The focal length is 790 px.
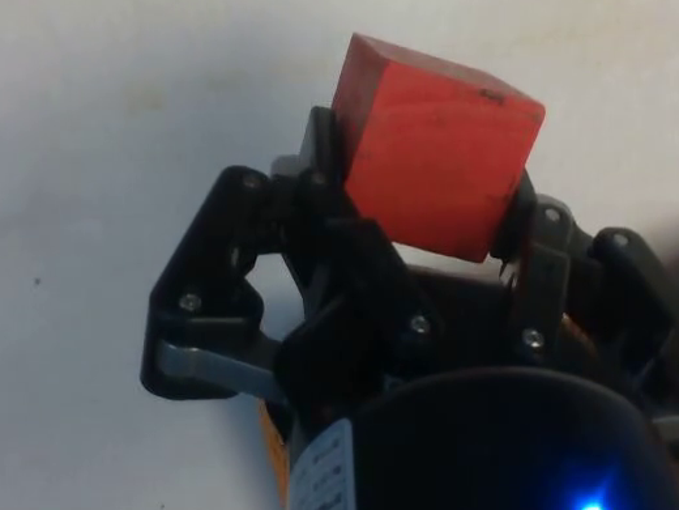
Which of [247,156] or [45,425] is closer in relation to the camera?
[247,156]

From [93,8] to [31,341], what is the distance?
0.187m

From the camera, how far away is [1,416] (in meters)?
0.458

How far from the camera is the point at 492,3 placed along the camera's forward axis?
14.84 inches

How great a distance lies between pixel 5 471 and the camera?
480 millimetres

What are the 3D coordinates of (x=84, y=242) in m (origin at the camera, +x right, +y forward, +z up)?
(-0.132, 0.409, 0.006)

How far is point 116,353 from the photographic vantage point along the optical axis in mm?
447

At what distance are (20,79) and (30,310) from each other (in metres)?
0.128

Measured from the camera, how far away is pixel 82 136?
1.250 feet

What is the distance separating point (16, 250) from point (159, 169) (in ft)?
0.287

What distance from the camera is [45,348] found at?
0.439 meters

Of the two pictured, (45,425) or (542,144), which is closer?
(542,144)

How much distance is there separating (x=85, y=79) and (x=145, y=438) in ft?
0.738

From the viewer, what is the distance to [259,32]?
368 mm

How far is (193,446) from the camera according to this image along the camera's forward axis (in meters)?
0.491

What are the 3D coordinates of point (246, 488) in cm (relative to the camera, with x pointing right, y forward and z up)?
(-6.1, 51.6, -15.2)

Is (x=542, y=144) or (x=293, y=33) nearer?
(x=293, y=33)

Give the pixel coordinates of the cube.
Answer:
[434, 158]
